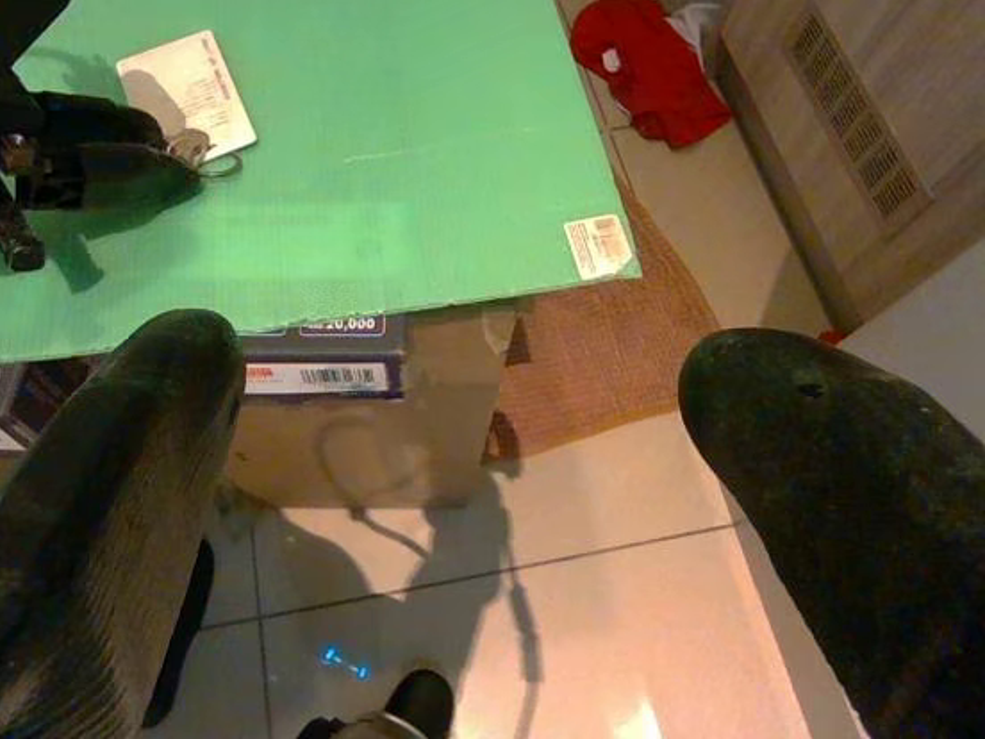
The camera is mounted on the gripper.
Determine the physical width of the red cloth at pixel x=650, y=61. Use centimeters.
12.3 cm or so.
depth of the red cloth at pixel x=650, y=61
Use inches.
It's about 38.8 in away.
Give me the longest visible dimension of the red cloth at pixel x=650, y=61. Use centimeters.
Around 25.4 cm long.
